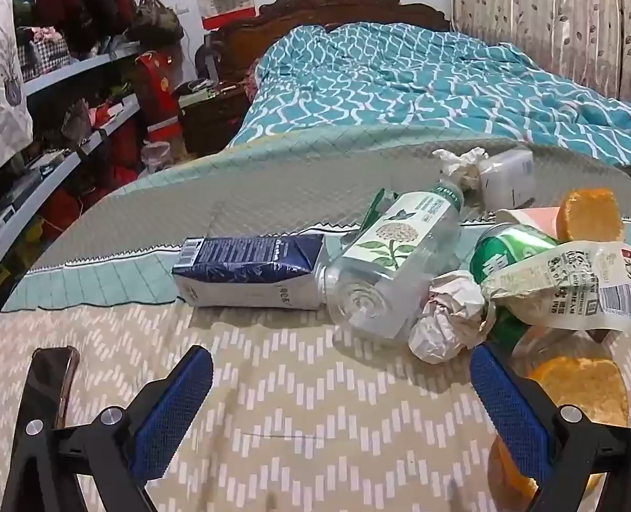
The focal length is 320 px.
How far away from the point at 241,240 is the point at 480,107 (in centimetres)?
67.9

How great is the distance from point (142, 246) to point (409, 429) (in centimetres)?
38.2

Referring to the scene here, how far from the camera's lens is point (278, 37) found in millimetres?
1749

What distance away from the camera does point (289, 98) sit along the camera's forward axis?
93.3 cm

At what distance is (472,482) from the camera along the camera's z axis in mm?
140

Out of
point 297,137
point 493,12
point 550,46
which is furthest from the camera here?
point 493,12

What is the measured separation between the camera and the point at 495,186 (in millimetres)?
318

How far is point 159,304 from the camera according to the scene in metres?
0.29

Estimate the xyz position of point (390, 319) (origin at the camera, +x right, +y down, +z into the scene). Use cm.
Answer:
(5.0, 4.3, 21.1)

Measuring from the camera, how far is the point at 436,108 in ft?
2.38

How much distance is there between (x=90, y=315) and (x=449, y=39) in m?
2.24

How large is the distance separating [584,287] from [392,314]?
0.13 m

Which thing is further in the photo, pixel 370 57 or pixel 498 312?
pixel 370 57

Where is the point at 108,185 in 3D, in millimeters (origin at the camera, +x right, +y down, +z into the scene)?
(-1024, -346, 1310)

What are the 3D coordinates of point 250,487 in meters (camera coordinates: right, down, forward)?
(-0.044, 0.143, 0.159)

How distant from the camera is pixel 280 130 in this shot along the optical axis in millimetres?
690

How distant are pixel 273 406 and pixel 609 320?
231 mm

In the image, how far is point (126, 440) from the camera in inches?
2.30

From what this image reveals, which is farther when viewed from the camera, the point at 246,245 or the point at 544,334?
the point at 246,245

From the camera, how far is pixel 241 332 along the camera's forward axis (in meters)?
0.26

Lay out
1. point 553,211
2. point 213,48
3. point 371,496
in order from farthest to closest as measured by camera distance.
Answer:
point 213,48 > point 553,211 > point 371,496

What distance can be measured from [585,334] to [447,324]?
14.9 cm

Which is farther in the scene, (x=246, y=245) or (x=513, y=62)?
(x=513, y=62)
